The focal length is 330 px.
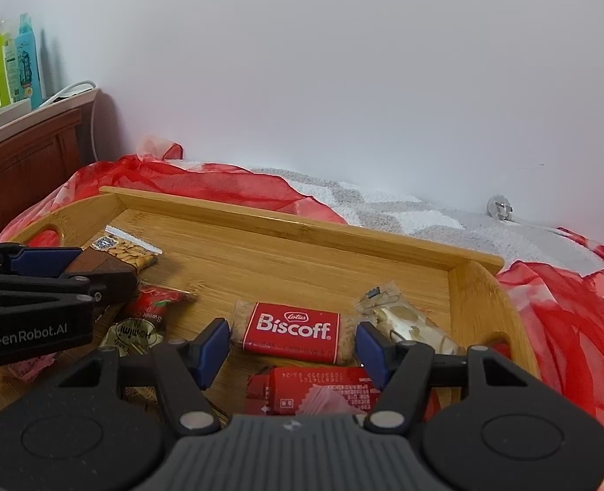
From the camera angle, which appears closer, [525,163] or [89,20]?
[525,163]

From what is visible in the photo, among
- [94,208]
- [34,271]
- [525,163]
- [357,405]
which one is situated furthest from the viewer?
[525,163]

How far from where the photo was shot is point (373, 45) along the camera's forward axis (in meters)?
0.32

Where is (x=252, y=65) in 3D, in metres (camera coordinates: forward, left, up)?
(0.377, 0.063, 0.235)

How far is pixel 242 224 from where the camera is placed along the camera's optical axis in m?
0.26

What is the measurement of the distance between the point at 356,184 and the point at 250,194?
0.16m

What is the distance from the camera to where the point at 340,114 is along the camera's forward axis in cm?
38.3

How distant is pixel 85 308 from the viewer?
10.3cm

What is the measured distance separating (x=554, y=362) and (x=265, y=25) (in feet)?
1.46

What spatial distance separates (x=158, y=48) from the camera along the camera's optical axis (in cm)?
39.1

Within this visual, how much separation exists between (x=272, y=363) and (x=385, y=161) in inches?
12.53

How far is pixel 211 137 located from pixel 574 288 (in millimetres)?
495

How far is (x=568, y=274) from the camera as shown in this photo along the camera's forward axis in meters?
0.25

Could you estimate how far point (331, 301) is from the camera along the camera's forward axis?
7.80 inches

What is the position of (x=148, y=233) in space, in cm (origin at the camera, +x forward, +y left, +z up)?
(25.3, 12.8, 1.0)

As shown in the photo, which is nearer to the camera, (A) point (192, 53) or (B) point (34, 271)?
(B) point (34, 271)

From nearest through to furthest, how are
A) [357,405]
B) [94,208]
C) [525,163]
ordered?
[357,405] < [94,208] < [525,163]

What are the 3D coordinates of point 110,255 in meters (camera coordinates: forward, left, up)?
(0.183, 0.122, -0.006)

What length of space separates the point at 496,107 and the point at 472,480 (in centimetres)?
39.8

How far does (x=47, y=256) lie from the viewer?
0.15 meters

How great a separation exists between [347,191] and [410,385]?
1.028 ft

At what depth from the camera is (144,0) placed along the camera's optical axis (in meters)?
0.34

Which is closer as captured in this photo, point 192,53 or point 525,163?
point 525,163
